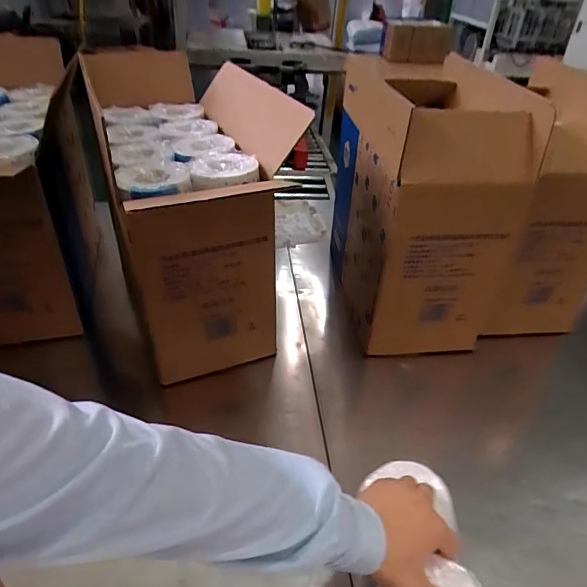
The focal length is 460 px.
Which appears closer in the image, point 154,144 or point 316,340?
point 154,144

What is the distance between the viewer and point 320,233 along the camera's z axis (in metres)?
1.218

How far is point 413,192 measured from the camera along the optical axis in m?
0.640

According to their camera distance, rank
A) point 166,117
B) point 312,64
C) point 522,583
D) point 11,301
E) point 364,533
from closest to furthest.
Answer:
point 364,533 → point 522,583 → point 11,301 → point 166,117 → point 312,64

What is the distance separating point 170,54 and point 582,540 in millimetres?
1040

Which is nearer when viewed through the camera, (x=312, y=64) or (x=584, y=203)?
(x=584, y=203)

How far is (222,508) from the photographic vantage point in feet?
0.915

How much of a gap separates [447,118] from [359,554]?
614 millimetres

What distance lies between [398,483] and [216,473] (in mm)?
226

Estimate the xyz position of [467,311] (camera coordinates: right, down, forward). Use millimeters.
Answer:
(301, 32, 793)

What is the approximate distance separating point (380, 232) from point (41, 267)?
1.716 ft

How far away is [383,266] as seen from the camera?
2.398 feet

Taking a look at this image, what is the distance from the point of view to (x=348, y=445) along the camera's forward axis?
88.6 centimetres

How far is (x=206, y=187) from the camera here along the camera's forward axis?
0.621m

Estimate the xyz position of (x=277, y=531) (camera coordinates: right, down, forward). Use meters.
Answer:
(-0.011, 0.162, 0.312)

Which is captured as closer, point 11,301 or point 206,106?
point 11,301

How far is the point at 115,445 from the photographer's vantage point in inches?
9.93

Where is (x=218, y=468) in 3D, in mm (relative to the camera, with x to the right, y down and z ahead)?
(-46, 109, 286)

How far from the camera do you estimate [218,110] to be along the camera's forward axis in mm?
799

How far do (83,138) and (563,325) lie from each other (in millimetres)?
1000

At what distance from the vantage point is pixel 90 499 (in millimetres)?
239

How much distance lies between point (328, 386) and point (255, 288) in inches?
10.46

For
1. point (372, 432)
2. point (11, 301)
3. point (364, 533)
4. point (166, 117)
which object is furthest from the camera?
point (372, 432)
